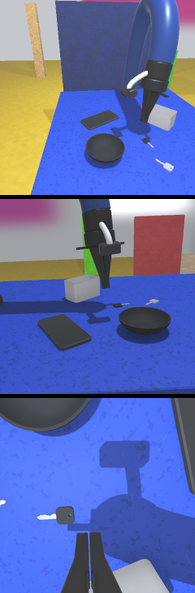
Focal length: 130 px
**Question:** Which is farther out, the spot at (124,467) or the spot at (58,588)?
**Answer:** The spot at (58,588) is more distant.

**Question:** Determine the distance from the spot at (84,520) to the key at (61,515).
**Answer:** Around 30 millimetres.

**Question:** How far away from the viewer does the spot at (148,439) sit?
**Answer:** It's about 147 millimetres away.

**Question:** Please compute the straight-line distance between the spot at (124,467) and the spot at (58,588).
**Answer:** ~194 millimetres

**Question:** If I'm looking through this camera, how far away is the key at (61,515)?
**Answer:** Around 158 millimetres.

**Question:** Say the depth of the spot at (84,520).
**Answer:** Roughly 163 millimetres.

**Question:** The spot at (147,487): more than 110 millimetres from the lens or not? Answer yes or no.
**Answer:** yes

